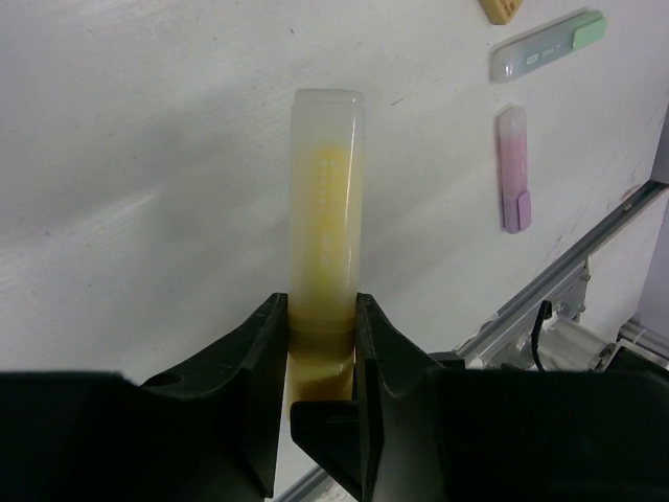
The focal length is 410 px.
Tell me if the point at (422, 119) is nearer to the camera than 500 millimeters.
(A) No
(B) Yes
B

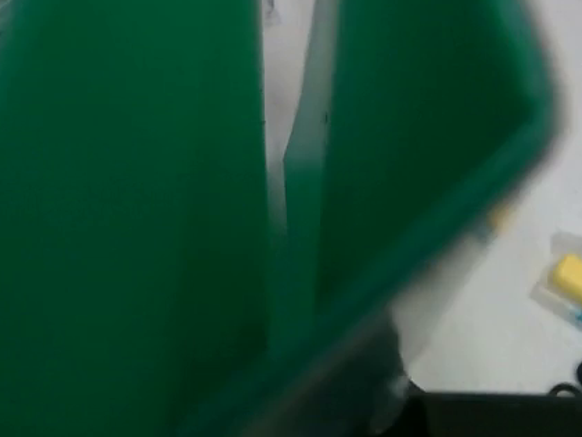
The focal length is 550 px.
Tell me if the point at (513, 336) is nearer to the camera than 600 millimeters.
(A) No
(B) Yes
B

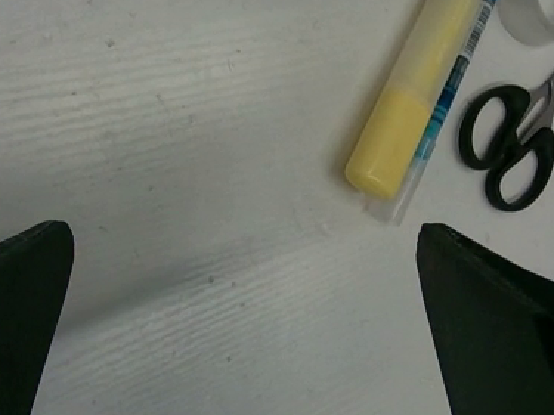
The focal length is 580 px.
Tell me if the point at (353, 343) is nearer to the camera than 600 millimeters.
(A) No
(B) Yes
B

